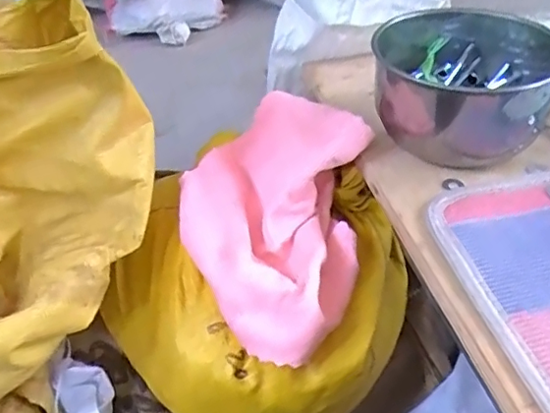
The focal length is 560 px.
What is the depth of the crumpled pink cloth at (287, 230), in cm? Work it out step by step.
Endpoints: (278, 91), (278, 366)
True size ≈ 25.4 cm
Apparent size = 366 − 91 = 275 px
Depth = focal length × true size ÷ apparent size = 560 × 25.4 ÷ 275 = 51.7 cm
